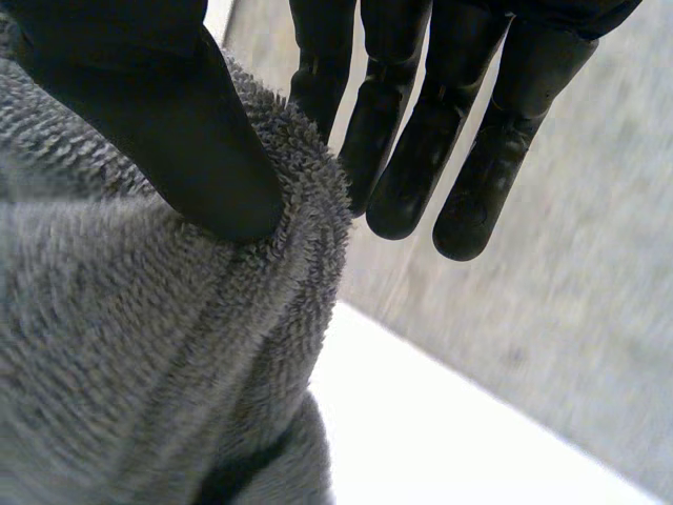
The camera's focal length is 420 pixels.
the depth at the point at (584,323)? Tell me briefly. The depth is 54.2 centimeters.
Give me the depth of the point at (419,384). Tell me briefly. Around 57.0 centimeters.
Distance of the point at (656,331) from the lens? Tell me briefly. Around 49.9 centimeters.
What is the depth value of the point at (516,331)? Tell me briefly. About 58.9 centimeters.
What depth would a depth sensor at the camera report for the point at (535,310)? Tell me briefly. Approximately 57.4 centimeters.
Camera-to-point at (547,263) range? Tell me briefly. 56.4 centimeters, roughly.
